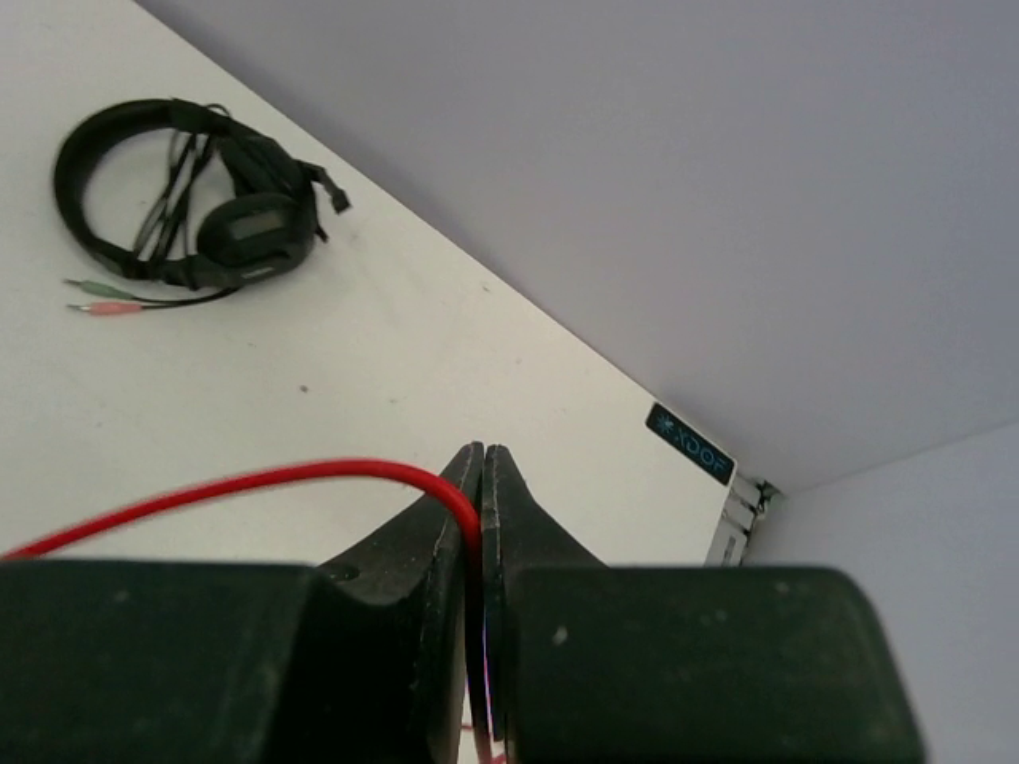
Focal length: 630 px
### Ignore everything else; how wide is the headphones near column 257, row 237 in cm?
19.5 centimeters.

